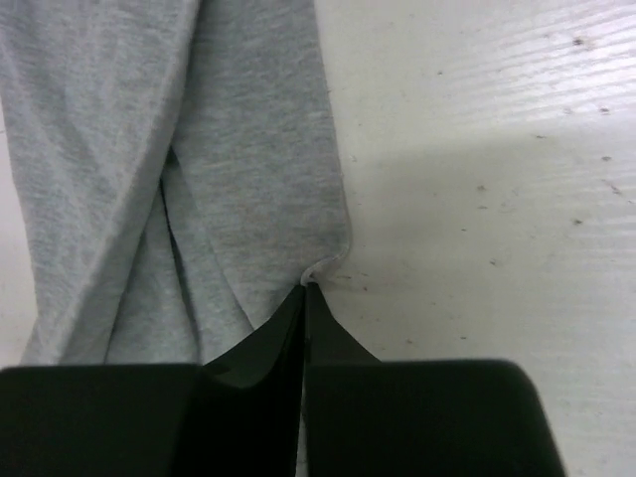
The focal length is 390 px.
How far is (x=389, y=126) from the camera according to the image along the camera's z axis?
0.407 ft

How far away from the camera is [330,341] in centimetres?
9.1

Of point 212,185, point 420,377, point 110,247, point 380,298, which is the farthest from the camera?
point 110,247

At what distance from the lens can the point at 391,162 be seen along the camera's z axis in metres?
0.126

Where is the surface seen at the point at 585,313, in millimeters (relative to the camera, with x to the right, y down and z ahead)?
(76, 20, 110)

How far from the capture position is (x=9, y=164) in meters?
0.237

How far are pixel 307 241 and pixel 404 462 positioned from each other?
0.116 meters

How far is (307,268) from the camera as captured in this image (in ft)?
0.478

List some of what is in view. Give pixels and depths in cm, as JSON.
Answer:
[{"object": "grey fabric", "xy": [200, 179], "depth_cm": 16.2}]

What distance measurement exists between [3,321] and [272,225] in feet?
0.884

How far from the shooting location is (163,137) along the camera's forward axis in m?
0.164

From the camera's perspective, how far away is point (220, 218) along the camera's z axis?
16.0cm

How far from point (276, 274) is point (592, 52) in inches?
4.63

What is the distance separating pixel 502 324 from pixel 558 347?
16 mm

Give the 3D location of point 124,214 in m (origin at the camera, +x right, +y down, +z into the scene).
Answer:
(-0.088, -0.013, 0.176)

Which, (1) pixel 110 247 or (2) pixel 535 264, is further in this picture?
(1) pixel 110 247

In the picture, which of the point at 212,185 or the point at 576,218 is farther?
the point at 212,185

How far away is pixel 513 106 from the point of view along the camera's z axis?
0.107 m
